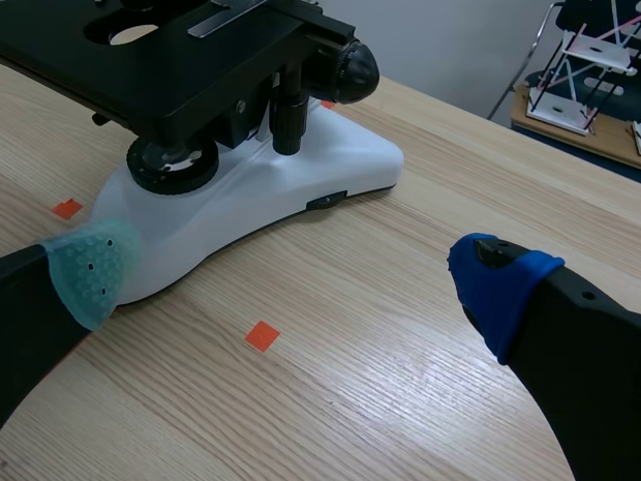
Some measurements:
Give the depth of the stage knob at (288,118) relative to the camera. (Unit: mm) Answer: Roughly 282 mm
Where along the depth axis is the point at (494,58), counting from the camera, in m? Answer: Roughly 1.194 m
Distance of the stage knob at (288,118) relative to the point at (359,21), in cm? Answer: Roughly 124.3 cm
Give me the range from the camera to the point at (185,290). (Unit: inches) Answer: Roughly 12.9 in
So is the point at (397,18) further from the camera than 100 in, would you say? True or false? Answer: False
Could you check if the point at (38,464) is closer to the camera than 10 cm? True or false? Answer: False
